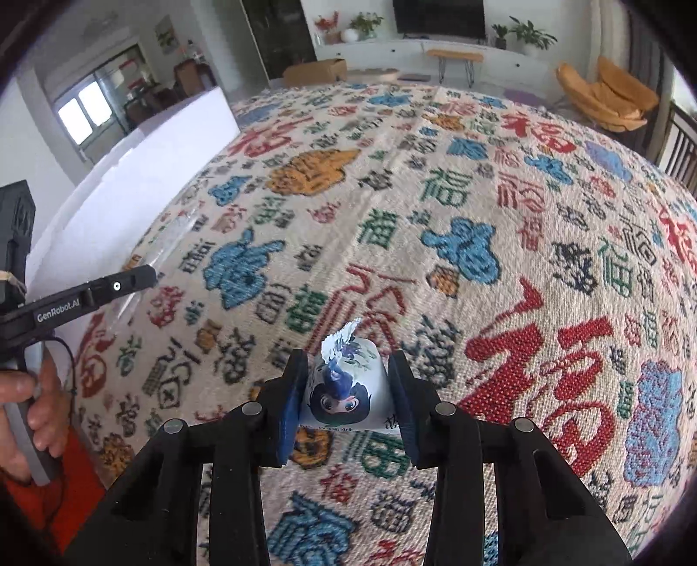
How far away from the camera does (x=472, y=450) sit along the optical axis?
55 millimetres

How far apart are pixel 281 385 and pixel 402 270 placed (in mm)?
114

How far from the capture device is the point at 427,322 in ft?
0.494

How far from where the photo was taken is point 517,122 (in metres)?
0.266

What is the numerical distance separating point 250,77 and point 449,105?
4.312 m

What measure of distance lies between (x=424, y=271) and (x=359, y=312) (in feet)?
0.162

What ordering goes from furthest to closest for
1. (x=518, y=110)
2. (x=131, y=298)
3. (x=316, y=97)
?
1. (x=316, y=97)
2. (x=518, y=110)
3. (x=131, y=298)

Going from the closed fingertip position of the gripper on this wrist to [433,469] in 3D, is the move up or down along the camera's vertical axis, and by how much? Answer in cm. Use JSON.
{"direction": "down", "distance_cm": 5.3}

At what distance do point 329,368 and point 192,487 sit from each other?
6.0 centimetres

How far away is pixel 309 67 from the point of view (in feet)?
6.581

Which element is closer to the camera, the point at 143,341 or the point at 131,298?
the point at 143,341

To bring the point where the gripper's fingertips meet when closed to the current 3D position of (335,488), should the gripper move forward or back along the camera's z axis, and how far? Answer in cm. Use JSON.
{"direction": "back", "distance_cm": 2.0}

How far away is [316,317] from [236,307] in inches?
2.46

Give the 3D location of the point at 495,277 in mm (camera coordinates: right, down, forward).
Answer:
(99, -7, 157)

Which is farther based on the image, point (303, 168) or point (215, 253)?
point (303, 168)

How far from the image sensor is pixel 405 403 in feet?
0.266

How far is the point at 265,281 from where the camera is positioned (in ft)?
0.627

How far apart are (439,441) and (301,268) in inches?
5.96

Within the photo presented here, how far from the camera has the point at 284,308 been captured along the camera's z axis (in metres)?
0.175

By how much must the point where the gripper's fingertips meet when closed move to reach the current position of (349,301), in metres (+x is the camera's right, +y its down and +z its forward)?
(0.002, -0.028, 0.040)

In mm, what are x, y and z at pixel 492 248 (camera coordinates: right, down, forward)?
(105, -28, 169)

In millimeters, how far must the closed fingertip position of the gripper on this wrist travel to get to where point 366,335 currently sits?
29

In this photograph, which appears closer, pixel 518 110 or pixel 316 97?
pixel 518 110

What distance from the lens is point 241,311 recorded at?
18.0cm

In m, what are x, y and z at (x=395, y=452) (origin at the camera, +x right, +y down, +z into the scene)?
(0.025, 0.082, 0.115)

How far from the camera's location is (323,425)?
0.093 meters

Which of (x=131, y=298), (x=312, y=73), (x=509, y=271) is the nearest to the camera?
(x=509, y=271)
